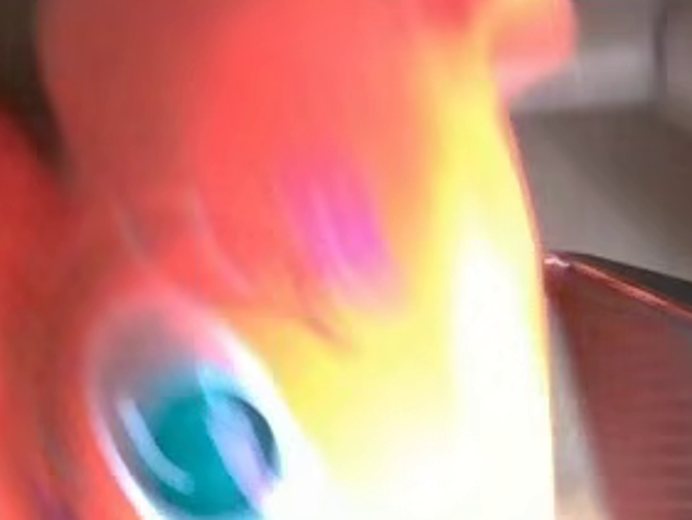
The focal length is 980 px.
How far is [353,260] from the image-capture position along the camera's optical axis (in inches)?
3.80

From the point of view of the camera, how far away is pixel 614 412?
99 mm

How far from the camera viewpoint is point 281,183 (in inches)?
3.89

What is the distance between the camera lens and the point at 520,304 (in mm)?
97

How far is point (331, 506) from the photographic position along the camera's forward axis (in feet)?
0.326

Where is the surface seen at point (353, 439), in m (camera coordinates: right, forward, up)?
(0.000, 0.098, -0.018)

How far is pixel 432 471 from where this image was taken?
0.097 meters

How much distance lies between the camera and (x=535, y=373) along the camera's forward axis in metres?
0.099

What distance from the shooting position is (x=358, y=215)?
0.319 ft

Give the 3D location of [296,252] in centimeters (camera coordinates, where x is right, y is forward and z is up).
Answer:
(-0.5, 9.8, 0.1)

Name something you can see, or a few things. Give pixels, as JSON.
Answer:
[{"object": "fish", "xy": [247, 447]}]
